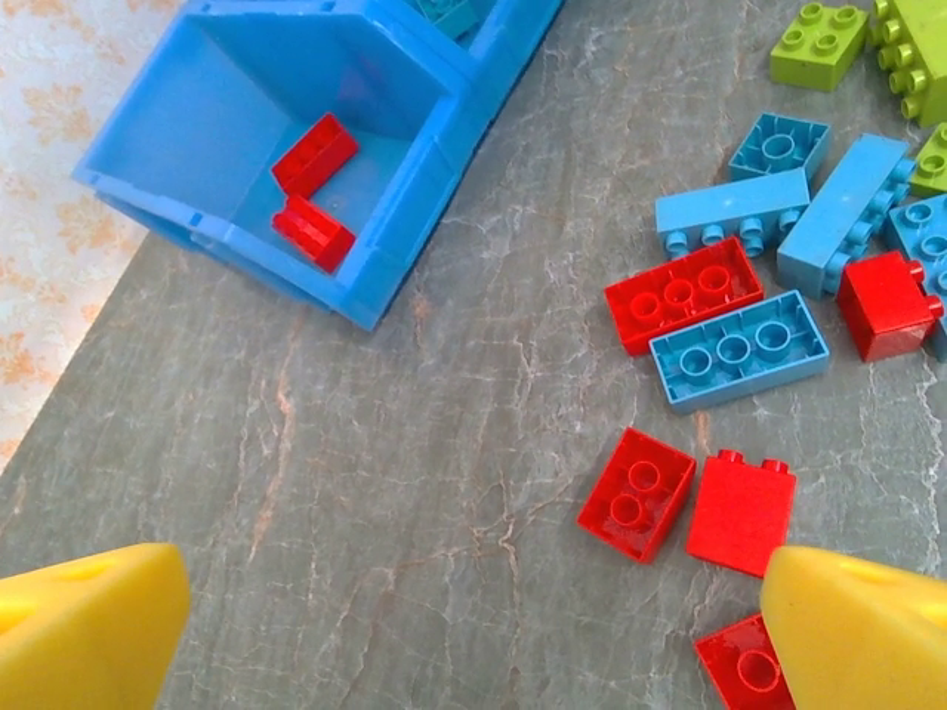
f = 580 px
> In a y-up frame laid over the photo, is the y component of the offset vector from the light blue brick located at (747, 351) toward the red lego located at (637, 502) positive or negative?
negative
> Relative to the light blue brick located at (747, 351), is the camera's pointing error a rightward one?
no
